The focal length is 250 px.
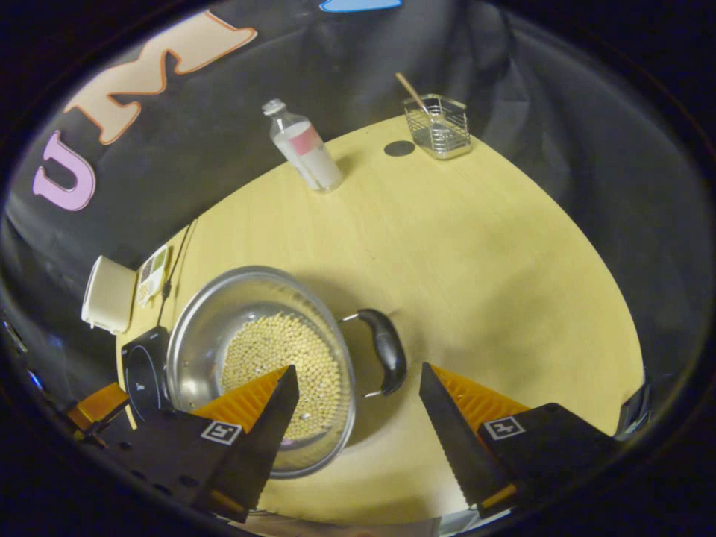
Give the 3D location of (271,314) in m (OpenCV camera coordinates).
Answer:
(-0.115, 0.068, 0.294)

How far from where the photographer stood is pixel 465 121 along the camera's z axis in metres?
0.266

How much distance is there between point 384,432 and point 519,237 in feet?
0.949

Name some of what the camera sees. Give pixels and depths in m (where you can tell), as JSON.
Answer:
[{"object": "cooktop", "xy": [139, 373]}, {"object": "pot", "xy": [229, 312], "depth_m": 0.281}, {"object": "small bottle", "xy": [305, 149], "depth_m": 0.288}, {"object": "wire basket", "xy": [438, 124]}]

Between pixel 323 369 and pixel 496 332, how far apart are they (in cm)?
18.9

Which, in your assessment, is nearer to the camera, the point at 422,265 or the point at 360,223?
the point at 422,265

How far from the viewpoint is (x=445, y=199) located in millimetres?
292

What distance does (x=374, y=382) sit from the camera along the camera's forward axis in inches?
8.63

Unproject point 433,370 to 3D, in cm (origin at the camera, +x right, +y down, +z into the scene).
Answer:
(4.5, 6.9, 12.6)

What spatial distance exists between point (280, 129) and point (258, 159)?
22.4 centimetres

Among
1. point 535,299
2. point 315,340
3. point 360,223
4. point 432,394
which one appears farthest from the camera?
point 360,223

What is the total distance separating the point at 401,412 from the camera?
0.642 feet

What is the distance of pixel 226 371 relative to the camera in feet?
0.892

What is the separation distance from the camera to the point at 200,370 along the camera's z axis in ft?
0.826

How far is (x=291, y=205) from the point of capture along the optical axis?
38.7 cm

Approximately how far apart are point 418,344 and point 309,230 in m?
0.235

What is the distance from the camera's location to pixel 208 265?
1.315 feet

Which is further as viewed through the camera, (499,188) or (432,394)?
(499,188)
